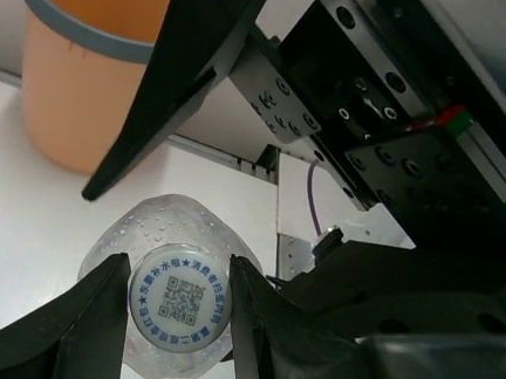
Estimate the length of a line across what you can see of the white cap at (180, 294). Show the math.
Physical span ≈ 3.0 cm
Opposite edges: (180, 245), (180, 352)
Apparent span = 352 - 245 = 107 px
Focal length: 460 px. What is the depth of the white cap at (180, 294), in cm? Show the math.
Distance from the camera = focal length × physical span / apparent span = 460 × 3.0 / 107 = 12.9 cm
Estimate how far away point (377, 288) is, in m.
0.143
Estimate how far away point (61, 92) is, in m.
0.574
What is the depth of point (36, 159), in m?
0.676
